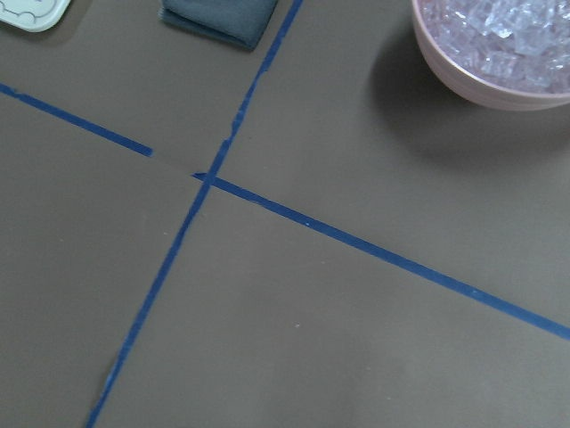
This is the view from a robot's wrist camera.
Between the surface at <22, 237> and the surface at <435, 277>, the one that comes first in depth is the surface at <435, 277>.
Between the surface at <186, 258> and the surface at <480, 391>, the one that comes first in depth is the surface at <480, 391>.
Between the surface at <242, 383> and the surface at <511, 99>, the one that comes first in depth is the surface at <511, 99>.
The straight-line distance between the surface at <276, 202> and the surface at <511, 99> is 22.3 cm.
The surface at <276, 202> appears at a camera distance of 41.3 cm.
The Euclidean distance from the surface at <435, 277> to the surface at <22, 237> measures 42.7 cm.
The distance from the surface at <186, 258> to the surface at <242, 383> is 13.2 cm.
